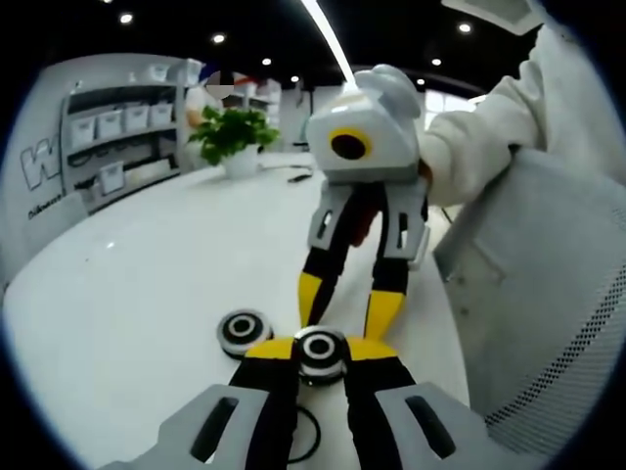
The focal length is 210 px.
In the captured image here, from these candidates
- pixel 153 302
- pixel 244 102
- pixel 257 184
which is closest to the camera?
pixel 153 302

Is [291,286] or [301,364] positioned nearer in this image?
[301,364]

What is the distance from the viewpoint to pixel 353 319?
0.168 m

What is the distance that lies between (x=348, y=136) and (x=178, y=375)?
0.206 meters

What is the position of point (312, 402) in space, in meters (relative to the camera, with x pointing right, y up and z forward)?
(-0.003, -0.103, 0.103)

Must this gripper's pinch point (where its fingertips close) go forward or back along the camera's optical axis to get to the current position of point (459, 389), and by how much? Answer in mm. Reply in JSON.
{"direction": "back", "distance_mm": 21}

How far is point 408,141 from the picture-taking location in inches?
4.56

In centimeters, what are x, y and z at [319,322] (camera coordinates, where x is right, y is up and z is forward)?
(0.2, -7.0, 16.6)

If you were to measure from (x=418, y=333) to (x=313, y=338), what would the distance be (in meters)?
0.091

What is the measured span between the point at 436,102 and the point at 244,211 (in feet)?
18.016

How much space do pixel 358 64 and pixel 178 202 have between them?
468.1 centimetres

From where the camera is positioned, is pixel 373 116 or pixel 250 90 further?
pixel 250 90

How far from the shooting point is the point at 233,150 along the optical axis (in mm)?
660

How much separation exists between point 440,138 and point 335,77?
5321 mm

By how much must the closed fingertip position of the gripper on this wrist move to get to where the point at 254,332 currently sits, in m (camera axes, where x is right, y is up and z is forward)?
(-0.047, -0.007, 0.017)

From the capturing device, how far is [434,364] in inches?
4.70

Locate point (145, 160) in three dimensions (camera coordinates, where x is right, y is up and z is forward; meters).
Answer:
(-2.135, 0.990, 1.797)

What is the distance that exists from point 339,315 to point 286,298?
54 mm

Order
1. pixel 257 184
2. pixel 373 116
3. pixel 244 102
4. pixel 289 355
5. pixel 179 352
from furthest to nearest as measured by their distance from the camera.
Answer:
1. pixel 244 102
2. pixel 257 184
3. pixel 179 352
4. pixel 373 116
5. pixel 289 355

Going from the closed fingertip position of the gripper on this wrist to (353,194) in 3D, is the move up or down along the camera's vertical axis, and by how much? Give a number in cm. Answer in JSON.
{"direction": "up", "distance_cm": 9.5}

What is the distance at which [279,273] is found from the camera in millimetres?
226

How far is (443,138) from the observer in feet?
0.595

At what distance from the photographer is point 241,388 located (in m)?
0.054

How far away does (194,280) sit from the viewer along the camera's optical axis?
8.16 inches

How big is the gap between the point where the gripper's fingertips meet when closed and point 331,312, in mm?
62

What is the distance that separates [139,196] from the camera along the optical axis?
2.127 ft

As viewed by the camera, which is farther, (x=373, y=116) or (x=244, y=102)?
(x=244, y=102)
